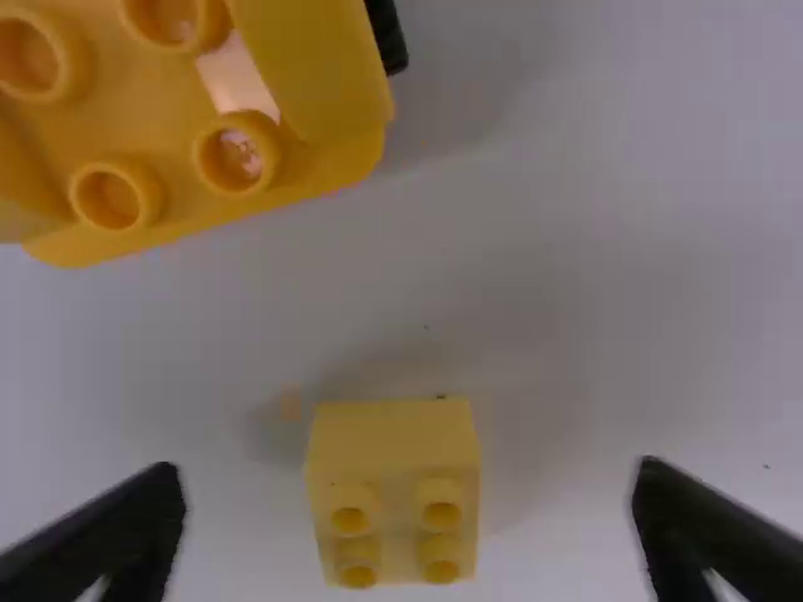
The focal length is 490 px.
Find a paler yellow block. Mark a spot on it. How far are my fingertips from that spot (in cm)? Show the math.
Where the fingertips would meet: pixel (406, 487), depth ≈ 9.5 cm
Paler yellow block: pixel (392, 464), depth ≈ 8.2 cm
Forward = object depth - fingertip depth = 8.2 - 9.5 = -1.3 cm
Right of the fingertips ≈ -0.3 cm
Down from the fingertips ≈ -0.9 cm
Total distance = √(forward² + right² + down²) = √((-1.3)² + (-0.3)² + (-0.9)²) = 1.6 cm
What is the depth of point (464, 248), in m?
0.086
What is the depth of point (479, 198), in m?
0.082
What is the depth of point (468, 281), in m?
0.089
